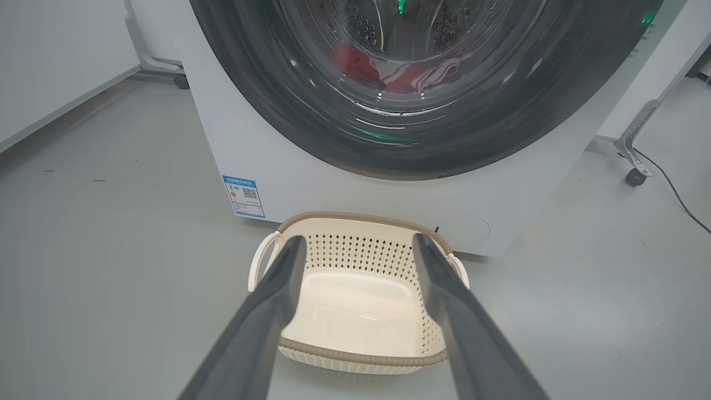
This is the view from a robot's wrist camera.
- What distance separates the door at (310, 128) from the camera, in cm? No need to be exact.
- 37 cm.
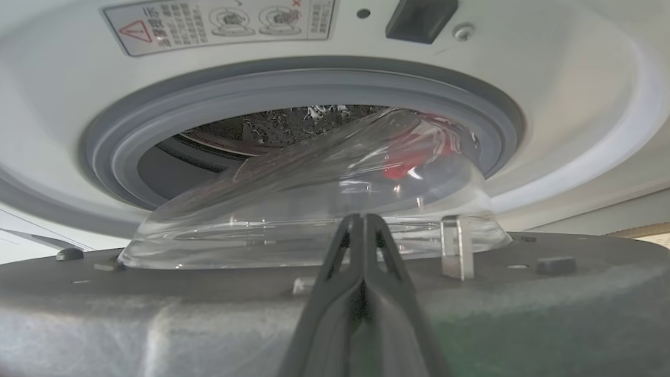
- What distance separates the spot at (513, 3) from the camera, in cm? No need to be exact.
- 13 cm.
